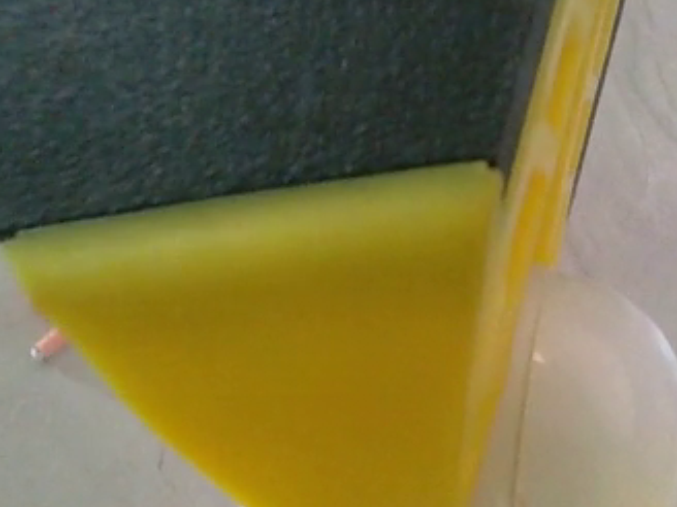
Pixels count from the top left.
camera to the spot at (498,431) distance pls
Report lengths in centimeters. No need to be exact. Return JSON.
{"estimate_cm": 6}
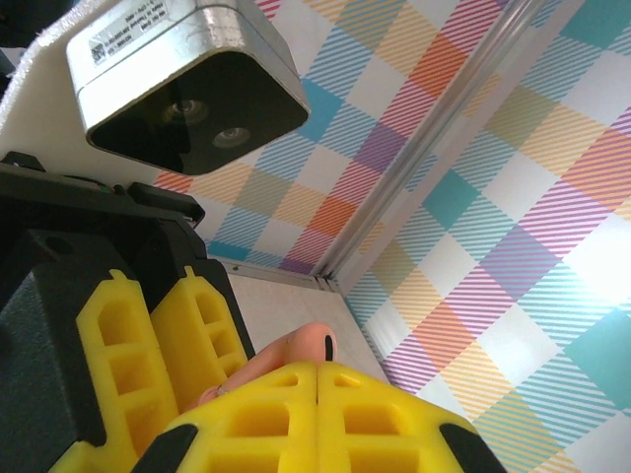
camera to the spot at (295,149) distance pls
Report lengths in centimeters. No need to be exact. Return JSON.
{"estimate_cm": 69}
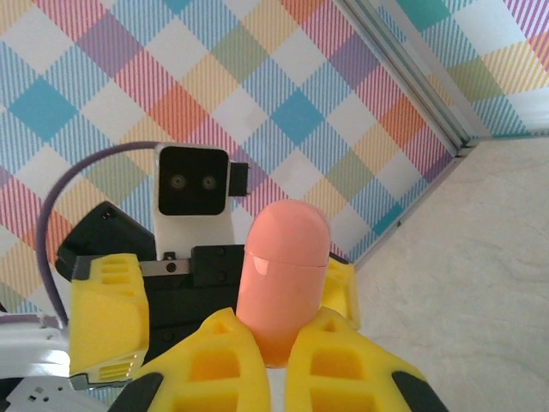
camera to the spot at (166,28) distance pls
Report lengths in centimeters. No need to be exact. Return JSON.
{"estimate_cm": 65}
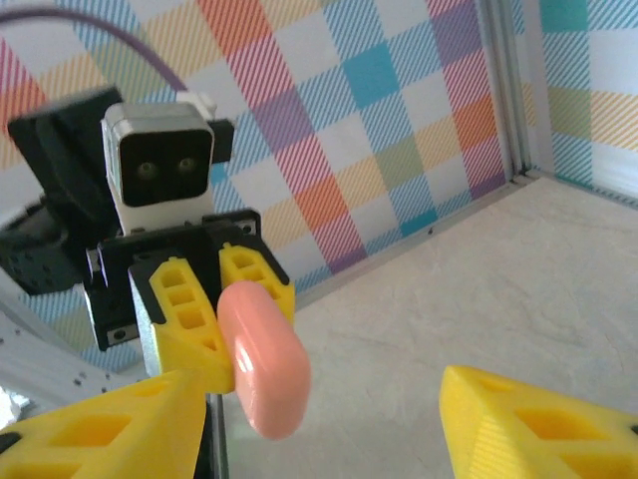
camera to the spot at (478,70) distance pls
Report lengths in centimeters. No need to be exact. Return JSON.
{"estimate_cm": 73}
